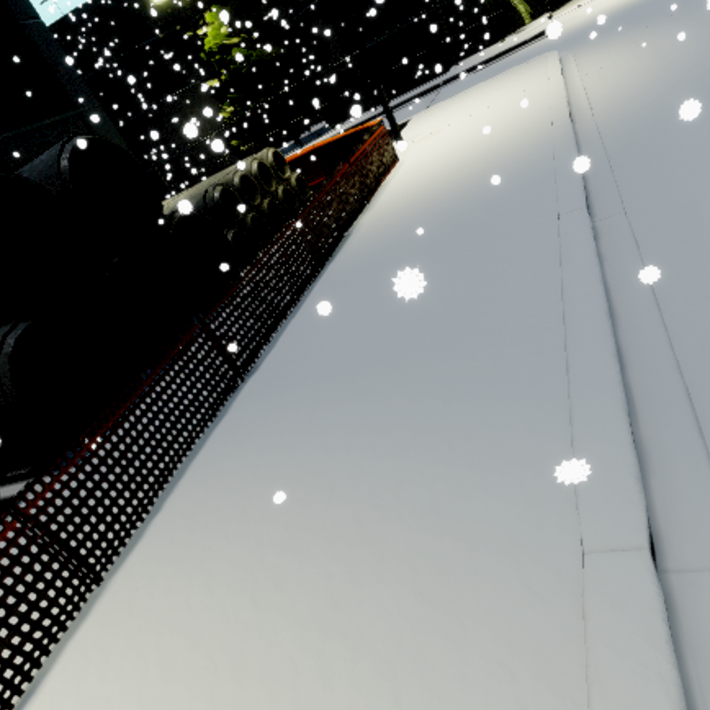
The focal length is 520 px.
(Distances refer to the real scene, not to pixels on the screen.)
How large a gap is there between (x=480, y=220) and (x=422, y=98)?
21.7m

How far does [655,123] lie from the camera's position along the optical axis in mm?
8698

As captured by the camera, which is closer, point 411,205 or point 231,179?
point 411,205

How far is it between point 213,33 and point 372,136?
25.0 m

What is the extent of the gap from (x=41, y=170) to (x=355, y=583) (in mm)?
8941

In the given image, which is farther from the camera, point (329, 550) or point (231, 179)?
point (231, 179)

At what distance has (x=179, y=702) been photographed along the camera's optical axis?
3116 millimetres

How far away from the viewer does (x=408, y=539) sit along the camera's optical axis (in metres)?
3.36

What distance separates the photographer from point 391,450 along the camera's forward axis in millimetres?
4240

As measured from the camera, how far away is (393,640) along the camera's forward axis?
110 inches

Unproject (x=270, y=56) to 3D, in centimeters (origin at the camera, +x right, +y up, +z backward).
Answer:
(-488, 1751, -3354)

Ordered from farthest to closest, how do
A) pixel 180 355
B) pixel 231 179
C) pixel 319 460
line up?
pixel 231 179
pixel 180 355
pixel 319 460

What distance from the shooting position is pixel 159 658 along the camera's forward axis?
3.50 metres

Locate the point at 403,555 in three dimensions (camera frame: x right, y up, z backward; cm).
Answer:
(32, -130, -326)

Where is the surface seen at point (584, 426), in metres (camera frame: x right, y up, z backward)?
(1.56, -0.49, -3.42)

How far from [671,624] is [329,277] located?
24.2 feet

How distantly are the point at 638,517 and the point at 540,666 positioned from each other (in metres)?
0.96

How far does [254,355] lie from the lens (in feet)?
24.0

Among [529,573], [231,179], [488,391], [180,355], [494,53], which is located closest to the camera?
[529,573]

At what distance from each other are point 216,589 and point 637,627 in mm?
2866

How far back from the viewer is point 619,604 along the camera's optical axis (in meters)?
2.35

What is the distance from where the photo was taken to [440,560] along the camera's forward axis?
10.2 feet

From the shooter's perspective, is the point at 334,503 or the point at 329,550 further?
the point at 334,503
